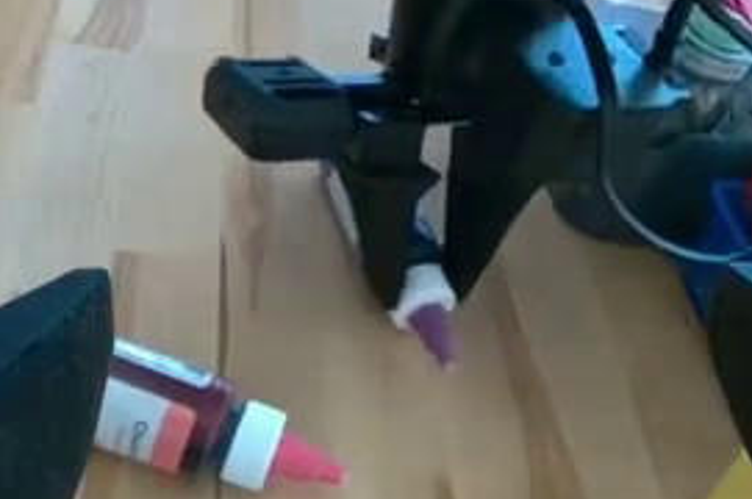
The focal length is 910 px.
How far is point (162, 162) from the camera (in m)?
0.411
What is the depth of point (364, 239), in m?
0.349
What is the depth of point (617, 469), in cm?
35.8
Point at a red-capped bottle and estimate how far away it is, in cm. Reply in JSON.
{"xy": [176, 419], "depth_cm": 28.9}
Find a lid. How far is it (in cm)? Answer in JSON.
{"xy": [262, 419], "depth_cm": 30.0}
